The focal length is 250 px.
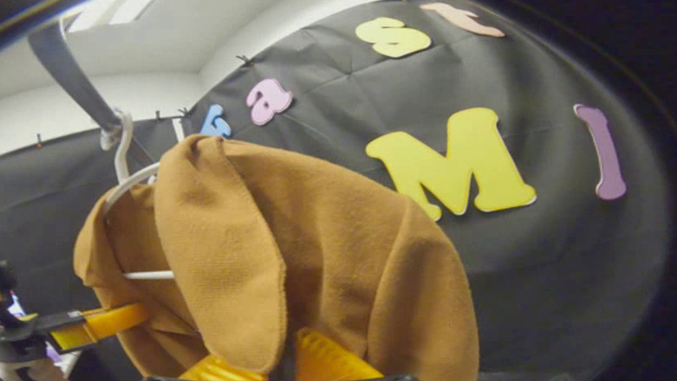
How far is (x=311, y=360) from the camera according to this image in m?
0.08

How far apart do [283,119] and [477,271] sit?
2.294 feet

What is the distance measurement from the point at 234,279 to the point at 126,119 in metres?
0.18

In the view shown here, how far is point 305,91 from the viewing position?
2.112 feet

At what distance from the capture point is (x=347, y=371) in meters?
0.07

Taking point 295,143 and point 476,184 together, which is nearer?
point 476,184

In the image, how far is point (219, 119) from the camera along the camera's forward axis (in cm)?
79.7

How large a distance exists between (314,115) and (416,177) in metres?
0.32

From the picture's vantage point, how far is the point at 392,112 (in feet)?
1.74

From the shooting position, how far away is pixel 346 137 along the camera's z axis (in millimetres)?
619

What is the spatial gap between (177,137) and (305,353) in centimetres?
101.6

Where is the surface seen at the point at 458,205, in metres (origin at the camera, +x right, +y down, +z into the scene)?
(0.270, 0.018, 0.491)

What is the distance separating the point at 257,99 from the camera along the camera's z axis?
0.74 metres

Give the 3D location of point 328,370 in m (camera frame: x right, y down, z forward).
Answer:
(0.001, 0.080, 0.074)

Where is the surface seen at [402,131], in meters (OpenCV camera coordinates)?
(0.152, -0.160, 0.528)

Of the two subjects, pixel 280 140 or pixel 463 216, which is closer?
pixel 463 216

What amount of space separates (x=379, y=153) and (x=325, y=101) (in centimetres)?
21.7

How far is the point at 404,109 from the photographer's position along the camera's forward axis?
510 mm

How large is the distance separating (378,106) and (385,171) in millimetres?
179

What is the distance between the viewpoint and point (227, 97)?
0.79 m
